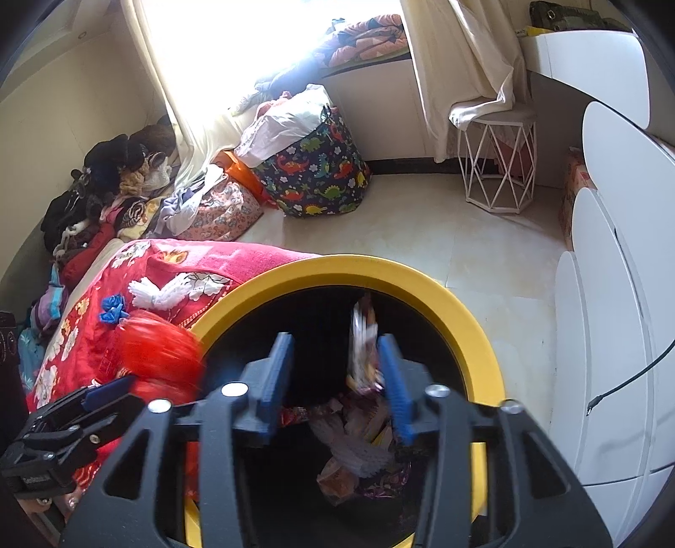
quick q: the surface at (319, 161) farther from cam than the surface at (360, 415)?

yes

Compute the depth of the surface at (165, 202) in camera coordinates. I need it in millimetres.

approximately 1290 mm

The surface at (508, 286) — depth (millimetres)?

approximately 694 mm

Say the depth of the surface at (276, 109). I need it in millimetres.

approximately 940 mm

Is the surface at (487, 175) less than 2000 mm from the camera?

yes

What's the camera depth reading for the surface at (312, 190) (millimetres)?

approximately 1144 mm

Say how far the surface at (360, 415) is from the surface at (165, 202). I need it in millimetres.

approximately 1589 mm

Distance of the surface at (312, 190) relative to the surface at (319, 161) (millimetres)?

approximately 147 mm

